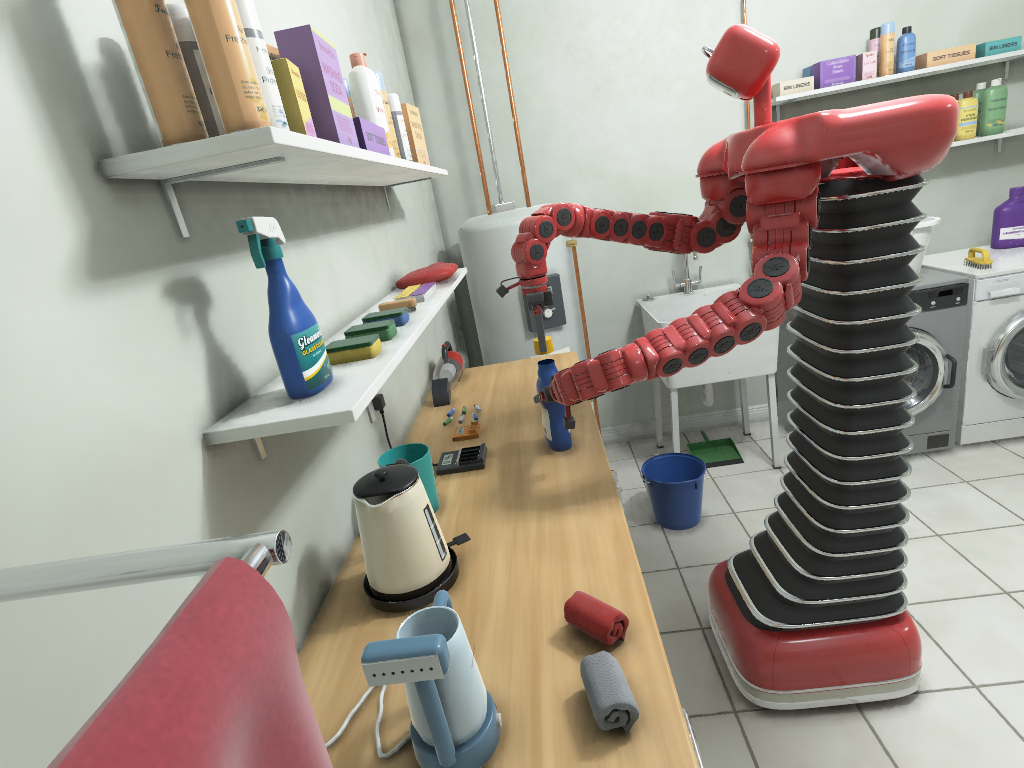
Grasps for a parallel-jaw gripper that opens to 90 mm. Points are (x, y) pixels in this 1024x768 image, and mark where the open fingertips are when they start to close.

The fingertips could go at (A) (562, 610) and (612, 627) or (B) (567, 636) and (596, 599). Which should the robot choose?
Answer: B

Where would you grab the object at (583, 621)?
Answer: [[601, 648], [632, 619]]

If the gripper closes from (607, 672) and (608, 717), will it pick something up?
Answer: No

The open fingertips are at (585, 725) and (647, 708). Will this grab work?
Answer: Yes

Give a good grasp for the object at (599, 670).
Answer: [[579, 701], [635, 686]]

